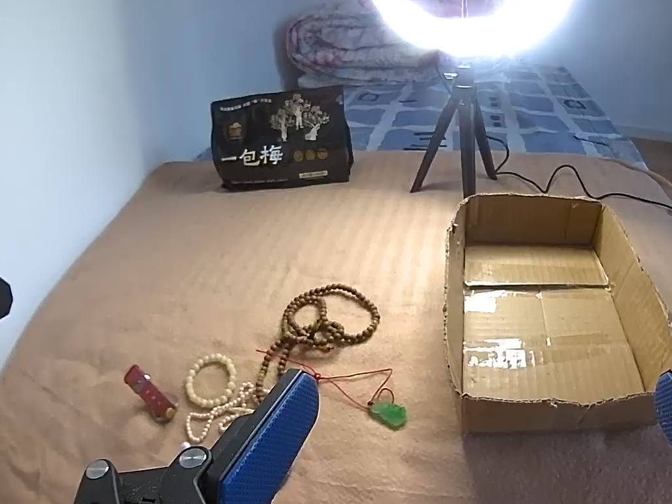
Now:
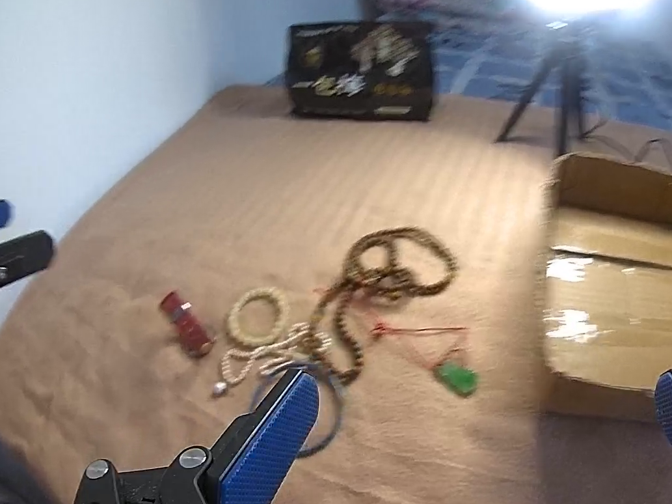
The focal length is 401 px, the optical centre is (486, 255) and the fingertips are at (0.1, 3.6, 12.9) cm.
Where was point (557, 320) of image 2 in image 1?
[477, 350]
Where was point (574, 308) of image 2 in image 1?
[489, 337]
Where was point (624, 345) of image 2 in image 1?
[541, 363]
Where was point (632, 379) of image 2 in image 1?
[549, 394]
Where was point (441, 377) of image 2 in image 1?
[374, 414]
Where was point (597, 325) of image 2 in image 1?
[515, 349]
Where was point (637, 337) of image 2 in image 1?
[554, 354]
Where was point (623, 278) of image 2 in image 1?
[537, 302]
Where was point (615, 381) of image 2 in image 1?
[533, 397]
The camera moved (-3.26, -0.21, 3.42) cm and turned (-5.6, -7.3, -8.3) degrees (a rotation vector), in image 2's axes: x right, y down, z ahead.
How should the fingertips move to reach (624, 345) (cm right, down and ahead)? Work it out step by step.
Same point in image 1: (541, 363)
Lens distortion: too large to triangulate
Estimated depth ≈ 29.6 cm
Right of the camera ≈ 10.8 cm
Down from the camera ≈ 7.1 cm
From the fingertips = (right, down, depth) − fingertips = (10.8, 7.1, 29.6) − (0.1, 3.6, 12.9) = (10.7, 3.5, 16.7) cm
Would the fingertips close on that exact spot? no
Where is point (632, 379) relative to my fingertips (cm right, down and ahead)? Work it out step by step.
Same point in image 1: (549, 394)
Lens distortion: too large to triangulate
Estimated depth ≈ 27.3 cm
Right of the camera ≈ 10.8 cm
Down from the camera ≈ 9.2 cm
From the fingertips = (right, down, depth) − fingertips = (10.8, 9.2, 27.3) − (0.1, 3.6, 12.9) = (10.7, 5.6, 14.4) cm
Would the fingertips close on that exact spot? no
